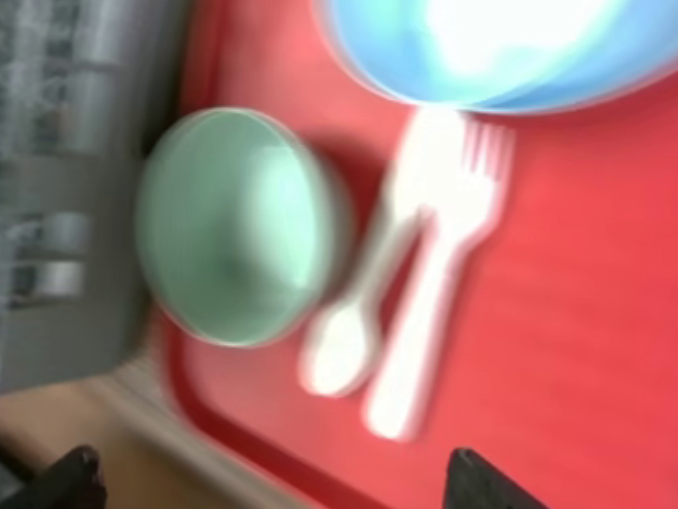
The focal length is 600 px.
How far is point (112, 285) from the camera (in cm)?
39.8
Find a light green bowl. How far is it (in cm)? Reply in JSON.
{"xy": [244, 218], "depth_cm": 35.3}
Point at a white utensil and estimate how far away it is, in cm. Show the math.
Location: (470, 182)
Opposite edges: (395, 440), (484, 125)
Size in the image = √((484 − 395)² + (440 − 125)²) = 327 px
Actual size ≈ 15.5 cm
Depth = focal length × actual size / size in the image = 600 × 15.5 / 327 = 28.4 cm
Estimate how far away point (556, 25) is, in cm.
24.3
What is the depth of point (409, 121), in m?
0.288
